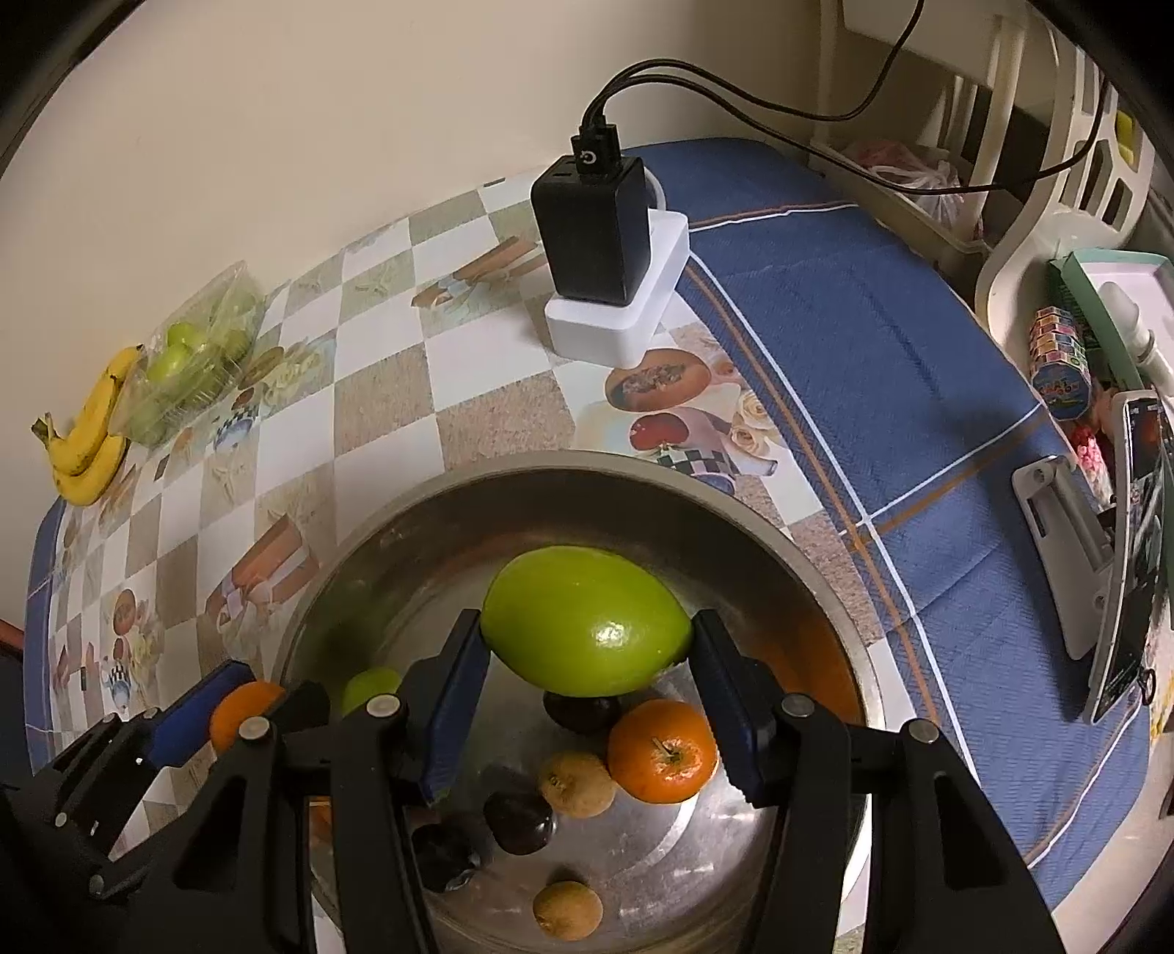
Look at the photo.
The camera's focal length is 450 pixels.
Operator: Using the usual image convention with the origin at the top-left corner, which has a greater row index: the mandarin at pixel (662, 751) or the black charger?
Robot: The mandarin
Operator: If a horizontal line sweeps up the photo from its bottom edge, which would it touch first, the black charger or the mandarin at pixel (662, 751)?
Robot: The mandarin
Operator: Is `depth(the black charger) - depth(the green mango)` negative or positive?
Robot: Positive
